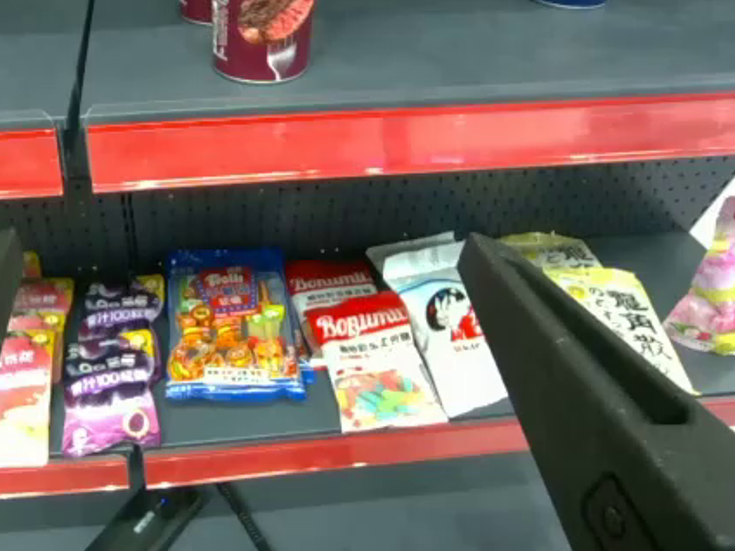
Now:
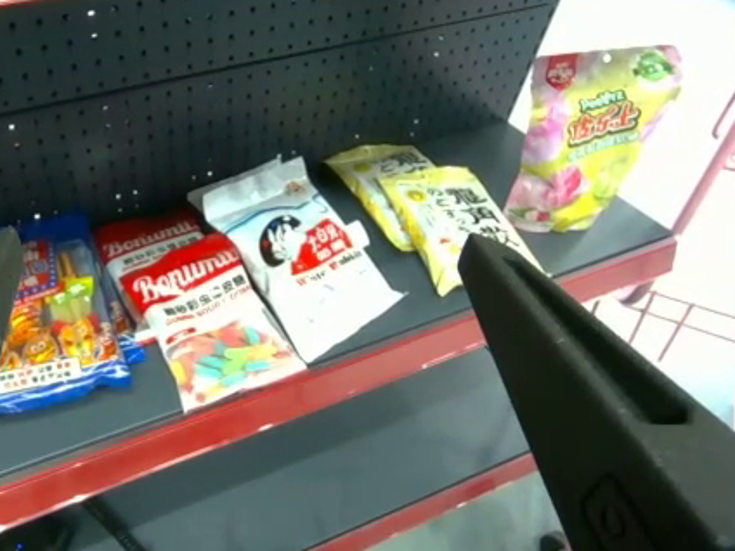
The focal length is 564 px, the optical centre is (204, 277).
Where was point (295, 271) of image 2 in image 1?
[453, 338]
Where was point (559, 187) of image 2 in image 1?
[726, 315]
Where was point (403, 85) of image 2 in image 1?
[585, 187]
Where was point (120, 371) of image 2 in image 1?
[297, 388]
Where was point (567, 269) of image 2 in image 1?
[721, 392]
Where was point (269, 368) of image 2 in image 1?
[417, 413]
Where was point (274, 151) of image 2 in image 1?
[451, 226]
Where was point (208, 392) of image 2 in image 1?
[364, 421]
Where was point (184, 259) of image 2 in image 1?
[361, 307]
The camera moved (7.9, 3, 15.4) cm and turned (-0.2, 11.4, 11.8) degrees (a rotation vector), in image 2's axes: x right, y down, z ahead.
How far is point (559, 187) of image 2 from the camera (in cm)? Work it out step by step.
In image 1: (726, 315)
Lens distortion: small
With the camera's turn undone = (726, 315) rotated by (0.2, -11.4, -11.8) degrees = (546, 226)
Disparity in y = 226 - 187 = 39 px
Pixels from centre = 226 - 277 = -51 px
Depth = (focal length · move down - pixels from centre · move ahead) / disparity = (564 · 3 - (-51) · 15.4) / 39 = (1692 - (-785.4)) / 39 = 2477.4 / 39 = 63.5 cm
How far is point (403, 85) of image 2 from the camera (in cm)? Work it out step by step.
In image 1: (585, 187)
Lens distortion: small
With the camera's turn undone = (585, 187) rotated by (0.2, -11.4, -11.8) degrees = (417, 136)
Disparity in y = 136 - 85 = 51 px
Pixels from centre = 136 - 277 = -141 px
Depth = (focal length · move down - pixels from centre · move ahead) / disparity = (564 · 3 - (-141) · 15.4) / 51 = (1692 - (-2171.4)) / 51 = 3863.4 / 51 = 75.8 cm
